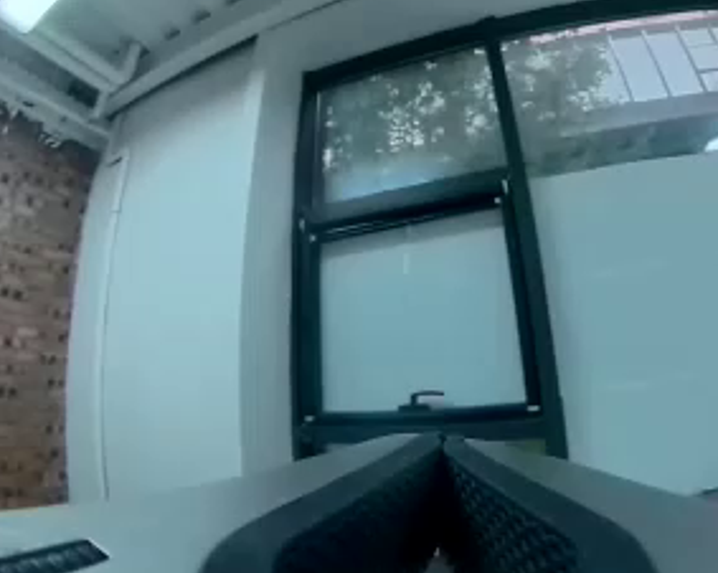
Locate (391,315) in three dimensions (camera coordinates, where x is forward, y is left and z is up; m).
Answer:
(1.740, -0.145, -0.133)

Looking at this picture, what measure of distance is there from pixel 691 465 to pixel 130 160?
11.216 feet

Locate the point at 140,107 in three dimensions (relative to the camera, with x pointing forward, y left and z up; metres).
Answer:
(2.520, 1.631, 1.237)

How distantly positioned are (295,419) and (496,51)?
211.0 cm

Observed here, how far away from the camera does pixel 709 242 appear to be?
1.18 m

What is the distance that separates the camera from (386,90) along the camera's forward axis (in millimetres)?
1999

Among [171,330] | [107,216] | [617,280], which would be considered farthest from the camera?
[107,216]

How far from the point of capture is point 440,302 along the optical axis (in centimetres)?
164.7

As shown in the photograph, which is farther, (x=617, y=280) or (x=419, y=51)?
(x=419, y=51)

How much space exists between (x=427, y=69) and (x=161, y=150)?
1.67m

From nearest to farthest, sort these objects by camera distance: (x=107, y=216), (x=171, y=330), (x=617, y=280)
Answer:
(x=617, y=280) < (x=171, y=330) < (x=107, y=216)

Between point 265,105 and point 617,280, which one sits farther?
point 265,105

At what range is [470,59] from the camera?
1803 mm

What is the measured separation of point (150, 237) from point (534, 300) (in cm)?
197.9

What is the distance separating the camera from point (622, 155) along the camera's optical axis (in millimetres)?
1402

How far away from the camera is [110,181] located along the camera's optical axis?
2459 mm

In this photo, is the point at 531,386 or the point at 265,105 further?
the point at 265,105

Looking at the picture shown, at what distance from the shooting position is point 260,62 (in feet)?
6.38

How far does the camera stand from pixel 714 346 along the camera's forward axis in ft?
3.66

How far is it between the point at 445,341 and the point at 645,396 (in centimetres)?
84.6

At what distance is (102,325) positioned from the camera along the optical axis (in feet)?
7.01

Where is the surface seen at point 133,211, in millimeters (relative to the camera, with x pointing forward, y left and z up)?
(2223, 1382, 420)

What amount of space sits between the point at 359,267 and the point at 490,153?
83.7 cm
